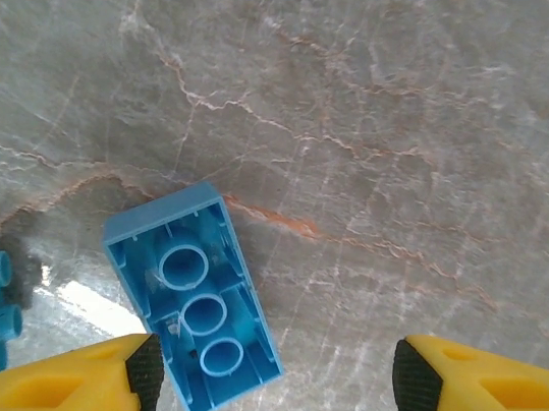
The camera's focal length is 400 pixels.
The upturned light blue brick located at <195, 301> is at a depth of 4.5 in.
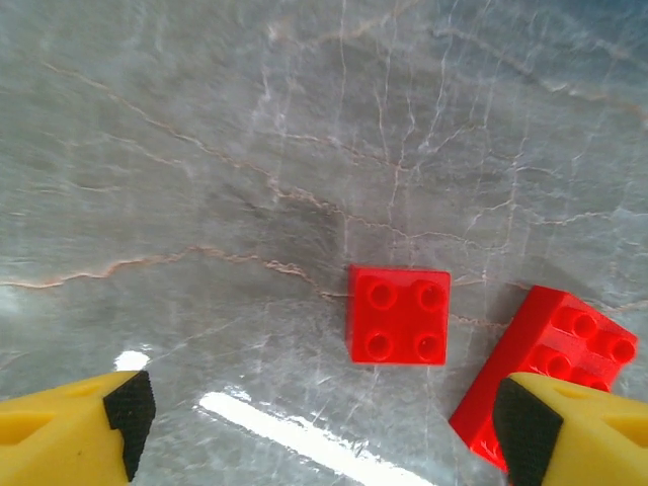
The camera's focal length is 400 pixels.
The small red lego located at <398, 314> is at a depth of 5.0 in.
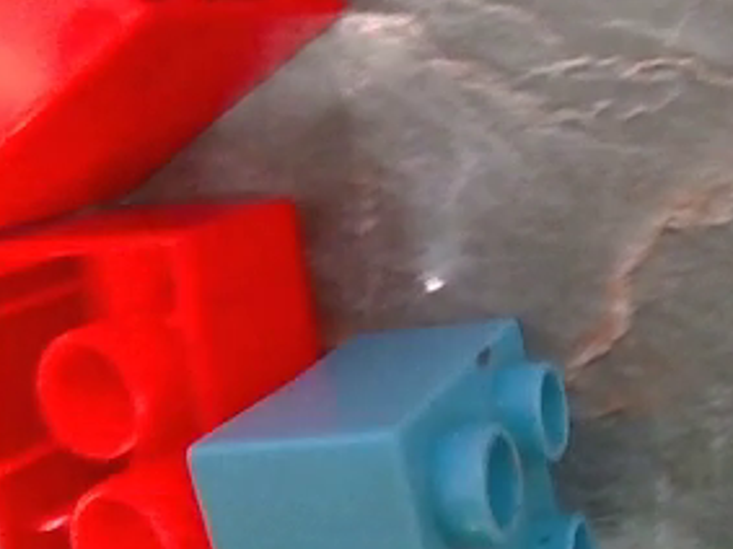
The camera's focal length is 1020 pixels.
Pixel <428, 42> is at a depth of 4.0 in.
